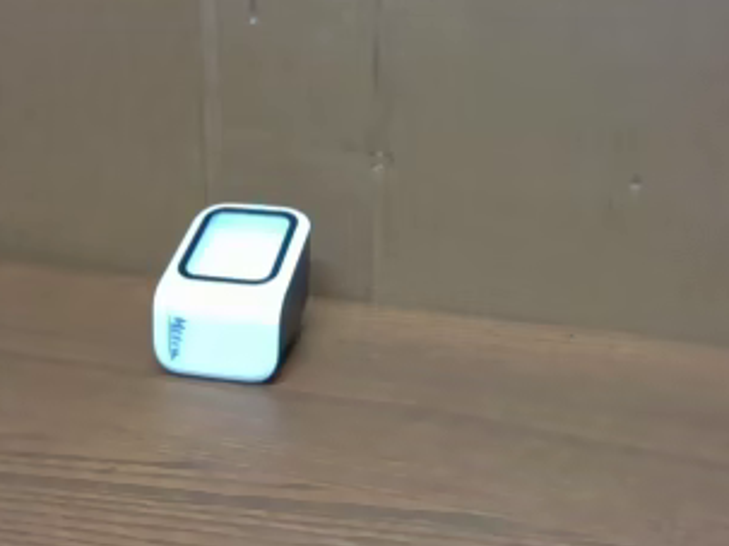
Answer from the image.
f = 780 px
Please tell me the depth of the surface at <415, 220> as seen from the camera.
around 631 millimetres
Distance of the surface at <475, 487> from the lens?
around 424 millimetres
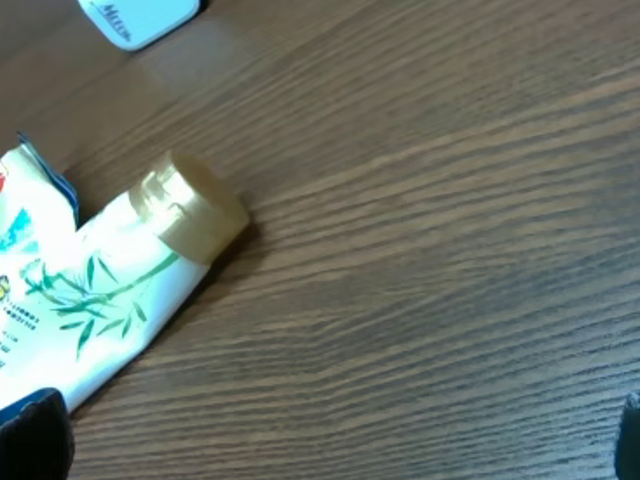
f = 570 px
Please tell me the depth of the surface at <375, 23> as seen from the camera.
around 304 millimetres
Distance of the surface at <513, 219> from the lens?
around 198 millimetres
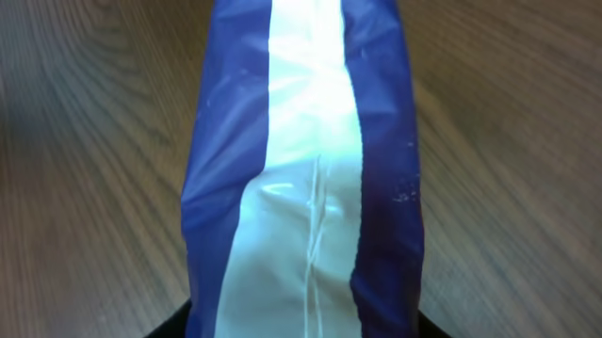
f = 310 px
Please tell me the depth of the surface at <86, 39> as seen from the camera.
around 285 millimetres
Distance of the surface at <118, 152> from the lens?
around 227 millimetres
